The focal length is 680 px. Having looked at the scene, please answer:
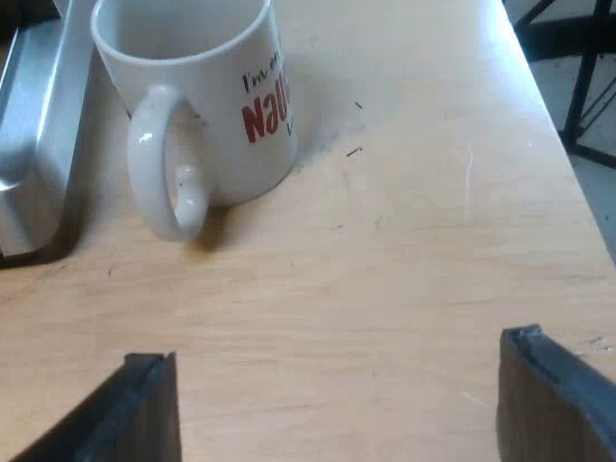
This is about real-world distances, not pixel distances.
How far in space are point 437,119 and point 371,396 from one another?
16.9cm

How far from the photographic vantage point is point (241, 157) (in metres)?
0.34

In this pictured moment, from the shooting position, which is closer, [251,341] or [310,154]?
[251,341]

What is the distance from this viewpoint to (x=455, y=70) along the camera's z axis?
0.41 m

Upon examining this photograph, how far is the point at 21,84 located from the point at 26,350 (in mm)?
133

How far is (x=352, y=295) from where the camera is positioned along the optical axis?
31.8cm

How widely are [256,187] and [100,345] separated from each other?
10.9 cm

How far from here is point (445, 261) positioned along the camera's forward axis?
12.77 inches

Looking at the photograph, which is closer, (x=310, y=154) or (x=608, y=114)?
(x=310, y=154)

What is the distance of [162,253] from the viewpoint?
34.5 centimetres

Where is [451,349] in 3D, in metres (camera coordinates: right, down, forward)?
(0.062, 0.051, 0.296)

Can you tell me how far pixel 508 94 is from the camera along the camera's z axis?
0.39m

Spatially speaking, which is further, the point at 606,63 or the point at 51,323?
the point at 606,63

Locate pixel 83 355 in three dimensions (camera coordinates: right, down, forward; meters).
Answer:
(-0.101, 0.056, 0.314)

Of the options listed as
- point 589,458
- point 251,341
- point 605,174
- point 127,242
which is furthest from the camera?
point 605,174

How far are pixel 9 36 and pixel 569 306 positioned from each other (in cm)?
31.6

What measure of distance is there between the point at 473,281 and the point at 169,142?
0.509 ft

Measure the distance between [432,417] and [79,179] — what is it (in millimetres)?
230

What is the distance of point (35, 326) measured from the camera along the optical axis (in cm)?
32.6

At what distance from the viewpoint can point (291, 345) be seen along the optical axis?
30.6cm

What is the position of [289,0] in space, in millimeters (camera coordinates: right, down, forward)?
(-12, -155, 466)

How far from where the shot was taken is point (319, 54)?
0.43 m

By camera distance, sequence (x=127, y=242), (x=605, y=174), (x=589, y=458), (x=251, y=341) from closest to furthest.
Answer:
(x=589, y=458) < (x=251, y=341) < (x=127, y=242) < (x=605, y=174)
